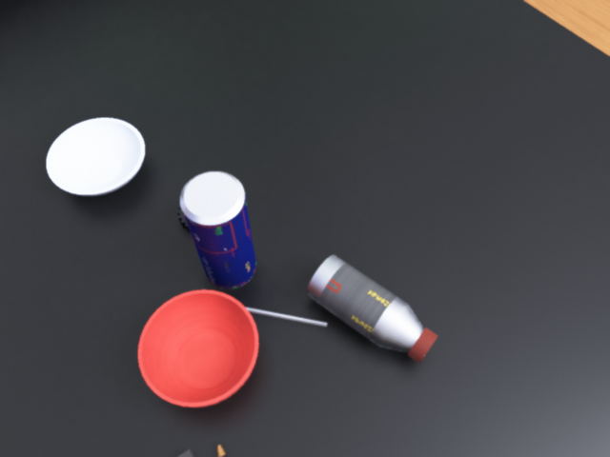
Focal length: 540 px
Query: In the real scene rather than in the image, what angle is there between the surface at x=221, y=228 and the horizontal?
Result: 89 degrees
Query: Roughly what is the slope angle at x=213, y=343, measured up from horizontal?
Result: 1 degree
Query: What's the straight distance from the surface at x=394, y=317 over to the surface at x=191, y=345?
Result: 19.2 cm
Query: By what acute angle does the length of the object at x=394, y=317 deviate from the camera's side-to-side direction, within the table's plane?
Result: 38 degrees
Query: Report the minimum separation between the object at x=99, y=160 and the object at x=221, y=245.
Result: 11.7 cm
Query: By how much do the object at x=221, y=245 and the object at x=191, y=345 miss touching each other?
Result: 2.0 cm
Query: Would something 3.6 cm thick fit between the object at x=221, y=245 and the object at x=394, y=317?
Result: yes
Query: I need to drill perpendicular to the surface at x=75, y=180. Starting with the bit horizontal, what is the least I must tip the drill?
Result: 54 degrees
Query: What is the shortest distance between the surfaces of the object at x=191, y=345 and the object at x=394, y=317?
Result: 6.0 cm
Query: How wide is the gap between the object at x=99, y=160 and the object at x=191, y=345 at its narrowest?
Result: 15.5 cm
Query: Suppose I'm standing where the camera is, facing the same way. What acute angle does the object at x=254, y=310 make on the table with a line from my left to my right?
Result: 11 degrees
